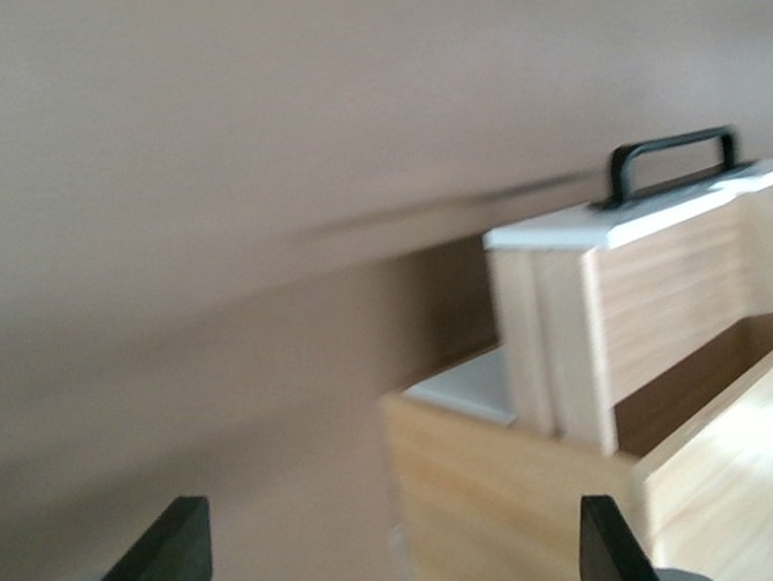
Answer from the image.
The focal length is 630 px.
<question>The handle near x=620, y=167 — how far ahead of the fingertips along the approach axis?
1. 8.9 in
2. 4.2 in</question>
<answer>1</answer>
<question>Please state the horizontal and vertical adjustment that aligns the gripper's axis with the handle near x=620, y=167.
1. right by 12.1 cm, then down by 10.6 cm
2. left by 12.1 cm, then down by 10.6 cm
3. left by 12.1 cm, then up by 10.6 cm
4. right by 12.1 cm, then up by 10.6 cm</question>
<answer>4</answer>
